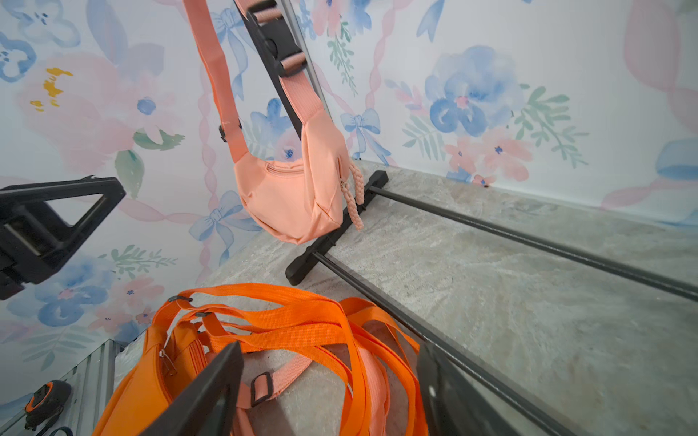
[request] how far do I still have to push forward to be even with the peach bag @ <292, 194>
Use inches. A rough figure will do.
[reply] 13
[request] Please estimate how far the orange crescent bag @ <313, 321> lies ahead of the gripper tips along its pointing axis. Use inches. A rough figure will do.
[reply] 7
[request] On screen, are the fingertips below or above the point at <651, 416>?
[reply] above
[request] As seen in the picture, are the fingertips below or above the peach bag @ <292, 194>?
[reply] below
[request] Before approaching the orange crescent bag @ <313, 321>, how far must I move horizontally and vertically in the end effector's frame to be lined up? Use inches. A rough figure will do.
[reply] 1 to the left, 7 down
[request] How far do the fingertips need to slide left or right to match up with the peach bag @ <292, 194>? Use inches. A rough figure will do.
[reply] 3 to the left
